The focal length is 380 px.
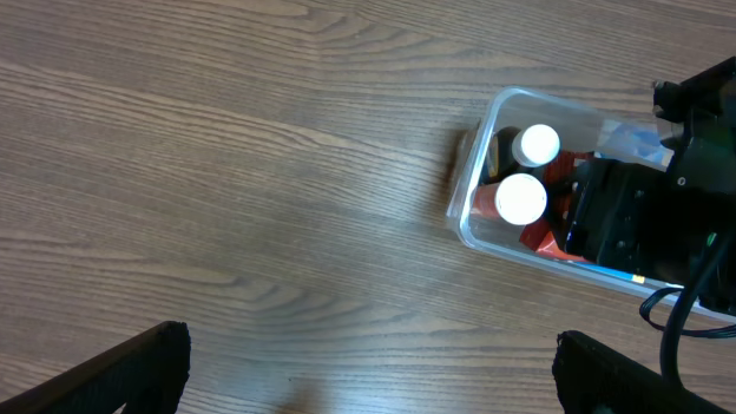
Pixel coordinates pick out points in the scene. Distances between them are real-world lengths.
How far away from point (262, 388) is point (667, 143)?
0.40 m

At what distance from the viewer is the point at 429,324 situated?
0.40 m

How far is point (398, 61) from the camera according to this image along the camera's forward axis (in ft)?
1.30

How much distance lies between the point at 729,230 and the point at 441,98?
0.877 ft

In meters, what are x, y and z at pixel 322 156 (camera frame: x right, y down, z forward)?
(-0.046, -0.052, 0.392)

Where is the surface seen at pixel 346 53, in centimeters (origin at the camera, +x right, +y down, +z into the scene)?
(-2.2, -15.8, 39.4)

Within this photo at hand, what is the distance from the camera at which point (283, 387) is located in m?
0.39

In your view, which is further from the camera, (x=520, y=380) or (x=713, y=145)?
(x=520, y=380)

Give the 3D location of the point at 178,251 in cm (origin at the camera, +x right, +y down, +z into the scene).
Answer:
(-19.0, 4.5, 38.5)

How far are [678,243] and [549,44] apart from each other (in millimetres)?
275

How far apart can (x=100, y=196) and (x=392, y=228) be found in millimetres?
294

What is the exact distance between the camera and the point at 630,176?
223 millimetres

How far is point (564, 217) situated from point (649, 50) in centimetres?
26.6

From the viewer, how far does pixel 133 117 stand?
0.38m

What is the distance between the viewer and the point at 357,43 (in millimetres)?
394

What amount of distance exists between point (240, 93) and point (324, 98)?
0.282 ft

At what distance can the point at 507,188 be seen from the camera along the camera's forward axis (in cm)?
25.9

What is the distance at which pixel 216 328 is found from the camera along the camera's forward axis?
386mm

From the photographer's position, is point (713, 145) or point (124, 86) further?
point (124, 86)

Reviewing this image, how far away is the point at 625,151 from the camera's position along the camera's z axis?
362mm
